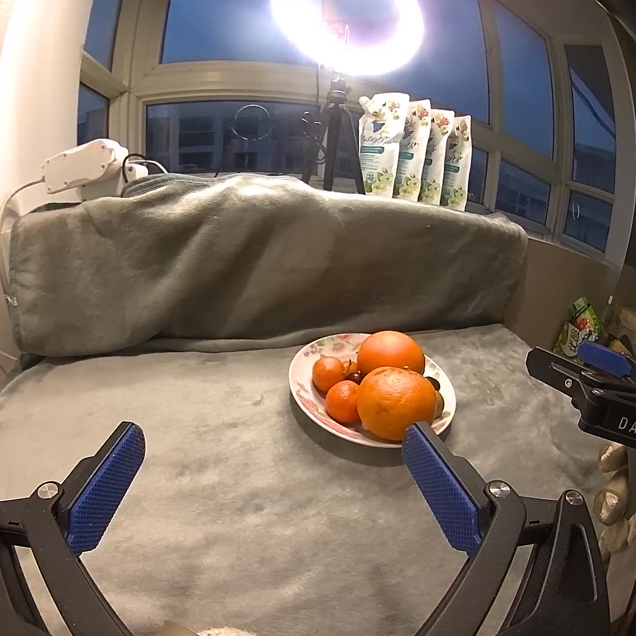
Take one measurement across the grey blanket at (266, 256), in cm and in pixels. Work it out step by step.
Physical span ≈ 21.8 cm
Edge pixels: (264, 176), (270, 347)
Span in pixels = √((270 - 264)² + (347 - 176)²) = 171 px
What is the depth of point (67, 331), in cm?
32.4
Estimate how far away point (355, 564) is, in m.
0.16
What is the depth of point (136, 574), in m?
0.14
